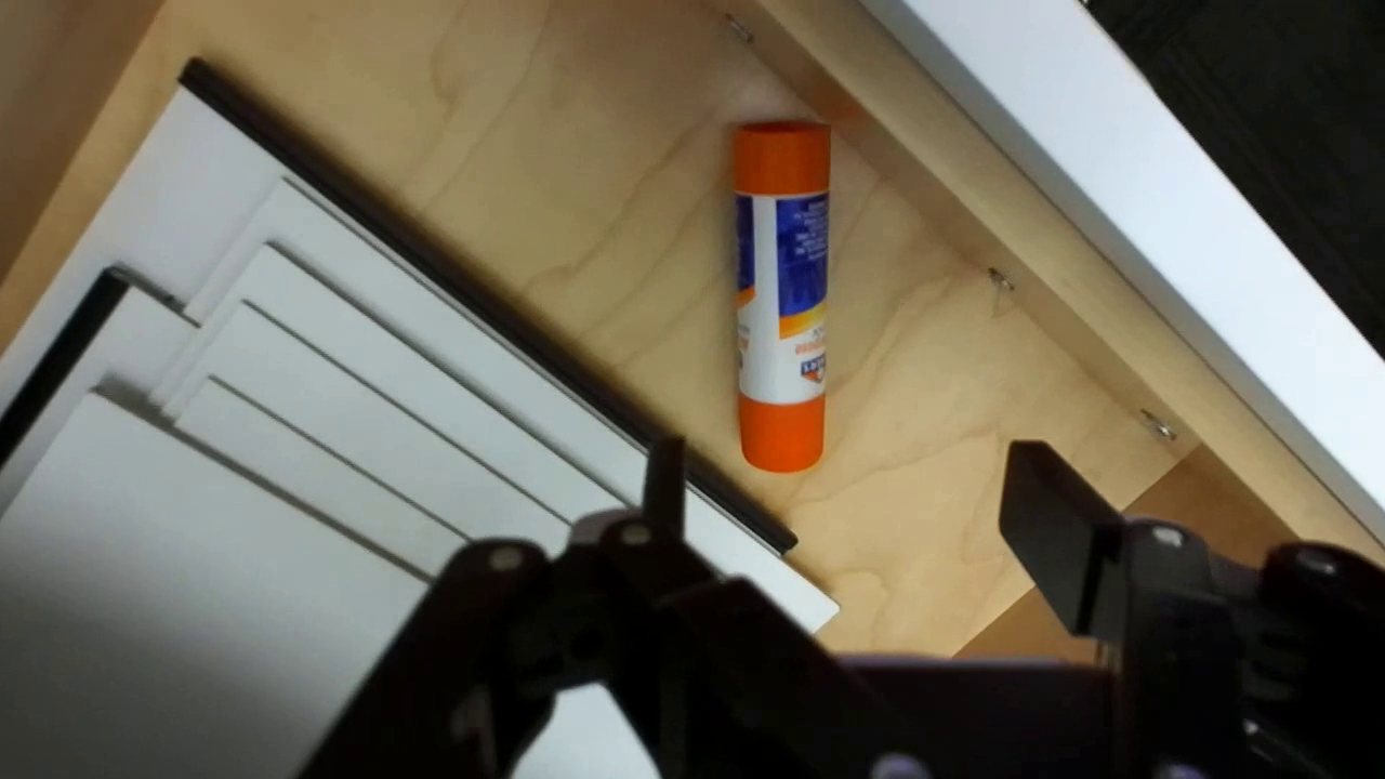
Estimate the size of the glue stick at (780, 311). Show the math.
Actual size ≈ 10.6 cm
Edges: (780, 121), (780, 473)
Size in pixels = 473 - 121 = 352 px
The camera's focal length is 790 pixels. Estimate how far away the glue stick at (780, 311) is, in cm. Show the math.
Depth = focal length × actual size / size in pixels = 790 × 10.6 / 352 = 23.8 cm
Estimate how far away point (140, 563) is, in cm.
23.9
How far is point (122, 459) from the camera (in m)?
0.226
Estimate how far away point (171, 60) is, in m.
0.209
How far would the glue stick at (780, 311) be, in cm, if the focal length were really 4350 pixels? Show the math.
Depth = focal length × actual size / size in pixels = 4350 × 10.6 / 352 = 131.0 cm
